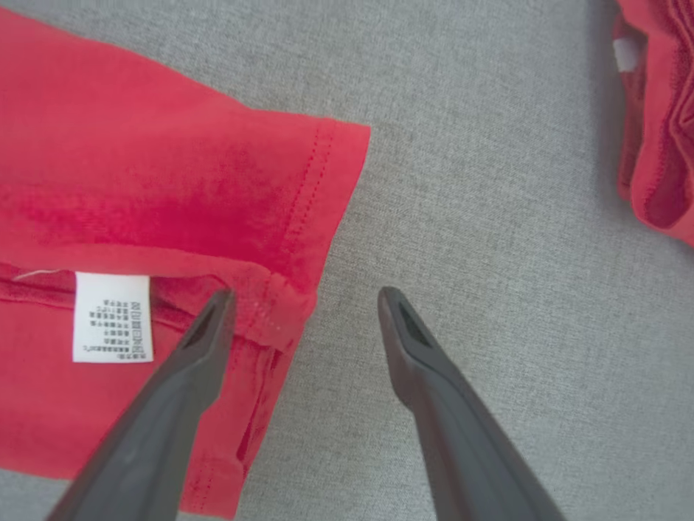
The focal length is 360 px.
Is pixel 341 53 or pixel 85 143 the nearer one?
pixel 85 143

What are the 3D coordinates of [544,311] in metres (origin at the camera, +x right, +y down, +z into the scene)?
(0.089, 0.023, 0.170)

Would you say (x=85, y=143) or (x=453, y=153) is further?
(x=453, y=153)

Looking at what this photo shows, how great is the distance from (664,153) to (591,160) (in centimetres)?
2.8

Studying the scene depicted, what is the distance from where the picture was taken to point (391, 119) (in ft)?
0.51

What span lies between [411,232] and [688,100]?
119 mm

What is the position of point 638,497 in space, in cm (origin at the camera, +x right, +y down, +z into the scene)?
(15.2, 12.3, 18.3)

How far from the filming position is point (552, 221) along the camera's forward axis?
17.3 centimetres

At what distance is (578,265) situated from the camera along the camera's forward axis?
17.6 centimetres

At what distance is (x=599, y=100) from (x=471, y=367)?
0.14 metres

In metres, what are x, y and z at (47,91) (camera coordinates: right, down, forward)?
(-0.099, -0.056, 0.114)

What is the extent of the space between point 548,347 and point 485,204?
2.85 inches

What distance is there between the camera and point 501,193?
0.545 ft

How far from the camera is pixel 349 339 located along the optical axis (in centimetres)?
14.6

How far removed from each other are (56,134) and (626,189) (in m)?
0.23

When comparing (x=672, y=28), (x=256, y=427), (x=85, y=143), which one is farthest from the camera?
(x=672, y=28)

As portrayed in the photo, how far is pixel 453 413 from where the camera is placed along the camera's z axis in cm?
6.8

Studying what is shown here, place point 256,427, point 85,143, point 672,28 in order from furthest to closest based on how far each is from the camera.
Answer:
point 672,28
point 256,427
point 85,143

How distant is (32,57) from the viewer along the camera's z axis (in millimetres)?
113

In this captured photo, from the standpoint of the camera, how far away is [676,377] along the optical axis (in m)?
0.19

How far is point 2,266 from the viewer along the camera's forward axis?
114 mm

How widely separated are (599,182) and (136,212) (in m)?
0.20

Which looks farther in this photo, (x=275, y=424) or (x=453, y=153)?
(x=453, y=153)
